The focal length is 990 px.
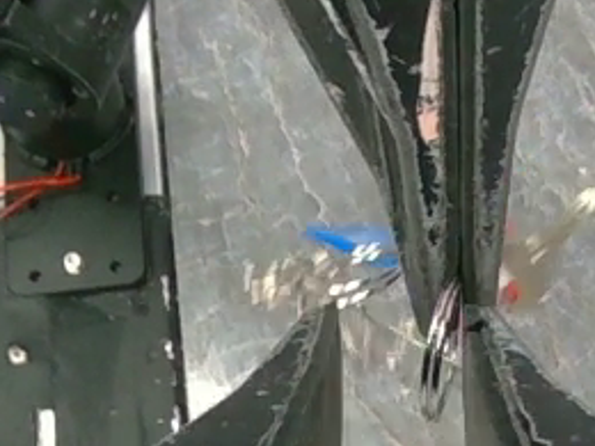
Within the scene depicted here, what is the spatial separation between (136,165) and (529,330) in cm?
22.7

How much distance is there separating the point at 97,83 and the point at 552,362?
0.265m

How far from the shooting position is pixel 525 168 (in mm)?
547

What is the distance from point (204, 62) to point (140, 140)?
60 mm

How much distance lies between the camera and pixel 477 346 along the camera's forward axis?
0.123 m

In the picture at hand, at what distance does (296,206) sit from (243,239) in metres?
0.033

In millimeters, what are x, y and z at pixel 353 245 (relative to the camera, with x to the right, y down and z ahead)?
(32, 12, 533)

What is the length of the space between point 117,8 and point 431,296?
319mm

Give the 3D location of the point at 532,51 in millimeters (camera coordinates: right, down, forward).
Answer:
(35, -25, 143)

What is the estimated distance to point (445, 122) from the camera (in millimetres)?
145

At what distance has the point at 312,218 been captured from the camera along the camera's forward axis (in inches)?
21.21

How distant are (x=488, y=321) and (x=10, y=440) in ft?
1.327

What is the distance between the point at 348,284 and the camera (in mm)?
528

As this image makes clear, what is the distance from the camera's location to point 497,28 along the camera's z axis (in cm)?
13.7

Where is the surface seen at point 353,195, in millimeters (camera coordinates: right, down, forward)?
(32, -15, 543)

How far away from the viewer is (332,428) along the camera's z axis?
0.414ft

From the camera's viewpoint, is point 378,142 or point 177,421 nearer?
point 378,142

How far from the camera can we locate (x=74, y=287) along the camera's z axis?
0.516 metres

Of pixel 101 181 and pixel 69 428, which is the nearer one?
pixel 69 428

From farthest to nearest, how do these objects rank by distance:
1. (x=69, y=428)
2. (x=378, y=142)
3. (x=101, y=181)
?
(x=101, y=181), (x=69, y=428), (x=378, y=142)

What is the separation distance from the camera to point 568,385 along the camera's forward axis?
50.1 cm

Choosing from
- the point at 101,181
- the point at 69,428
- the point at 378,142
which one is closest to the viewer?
the point at 378,142

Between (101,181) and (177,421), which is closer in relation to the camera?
(177,421)
